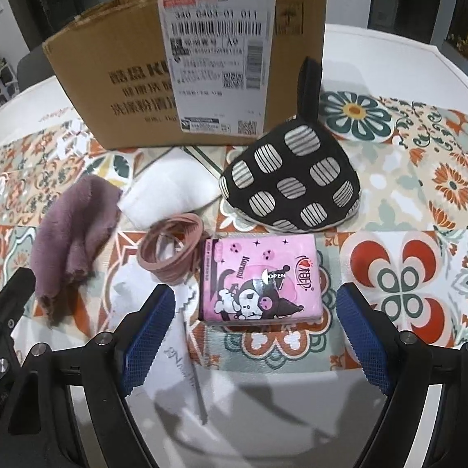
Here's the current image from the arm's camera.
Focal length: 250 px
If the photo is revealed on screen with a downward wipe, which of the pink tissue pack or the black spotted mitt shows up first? The black spotted mitt.
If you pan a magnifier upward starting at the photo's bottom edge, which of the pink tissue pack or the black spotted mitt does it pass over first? The pink tissue pack.
